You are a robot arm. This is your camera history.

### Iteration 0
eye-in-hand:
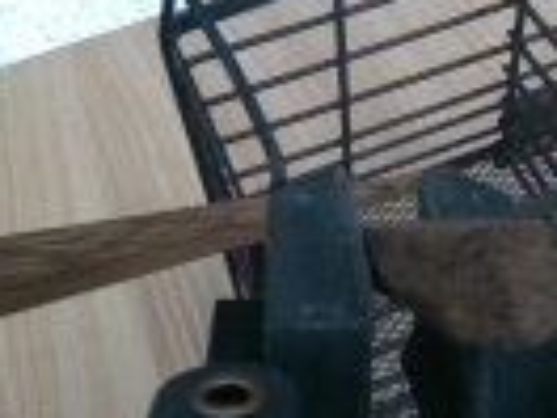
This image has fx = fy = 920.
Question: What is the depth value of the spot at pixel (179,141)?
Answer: 14.6in

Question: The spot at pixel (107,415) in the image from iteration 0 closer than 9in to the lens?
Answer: No

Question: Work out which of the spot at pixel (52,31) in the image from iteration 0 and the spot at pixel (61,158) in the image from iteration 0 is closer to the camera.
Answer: The spot at pixel (61,158) in the image from iteration 0


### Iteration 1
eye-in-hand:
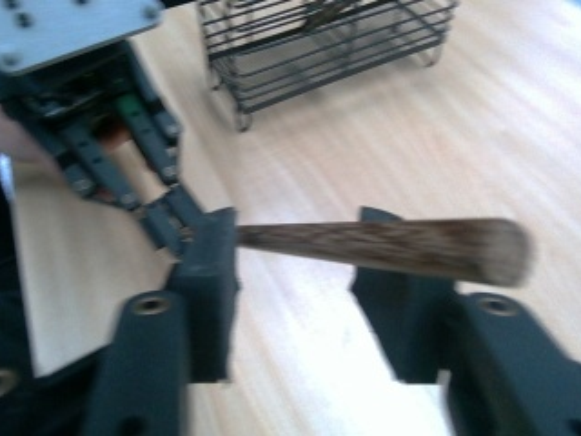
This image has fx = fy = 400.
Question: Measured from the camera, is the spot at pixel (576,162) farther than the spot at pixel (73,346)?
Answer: Yes


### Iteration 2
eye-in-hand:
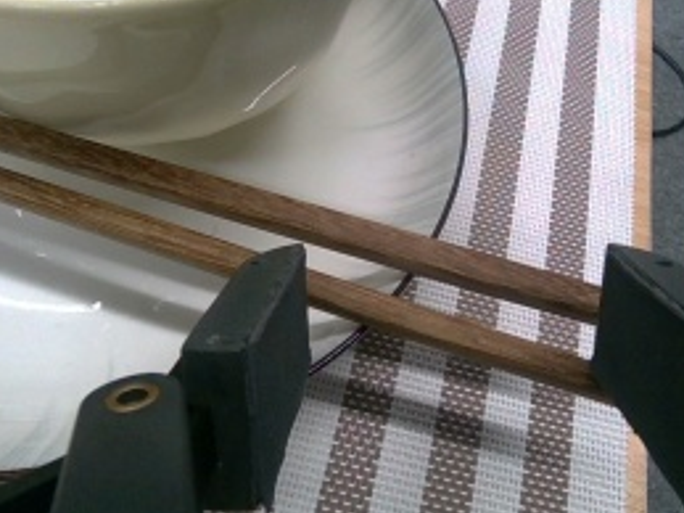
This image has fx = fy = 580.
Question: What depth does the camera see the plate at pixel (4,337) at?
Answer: 5.1in

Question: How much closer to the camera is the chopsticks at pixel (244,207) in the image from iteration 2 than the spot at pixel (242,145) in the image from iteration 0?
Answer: 9.9in

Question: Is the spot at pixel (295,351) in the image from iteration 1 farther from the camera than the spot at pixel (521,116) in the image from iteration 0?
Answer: No


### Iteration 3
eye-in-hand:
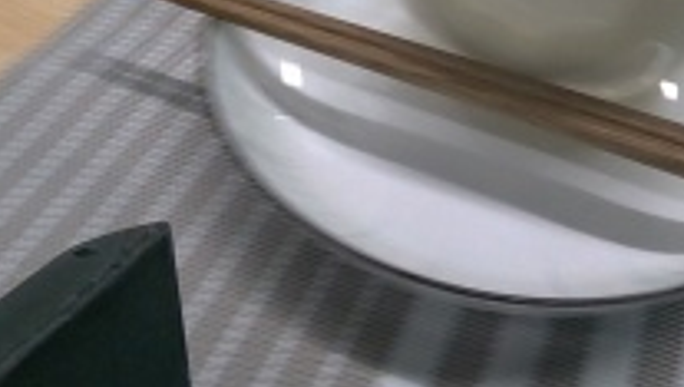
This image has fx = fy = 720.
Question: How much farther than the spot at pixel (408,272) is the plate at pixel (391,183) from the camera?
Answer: 1.9in

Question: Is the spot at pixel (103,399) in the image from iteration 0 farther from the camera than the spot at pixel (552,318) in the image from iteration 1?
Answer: Yes

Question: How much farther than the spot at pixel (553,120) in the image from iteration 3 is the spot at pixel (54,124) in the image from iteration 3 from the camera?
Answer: 2.1in

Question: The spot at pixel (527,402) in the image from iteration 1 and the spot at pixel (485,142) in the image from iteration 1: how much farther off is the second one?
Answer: 10.9in

